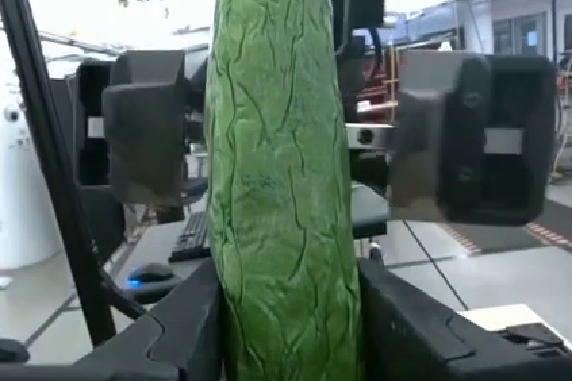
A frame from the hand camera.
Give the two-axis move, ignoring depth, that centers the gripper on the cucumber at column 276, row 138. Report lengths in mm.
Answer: 3 left; 37 up
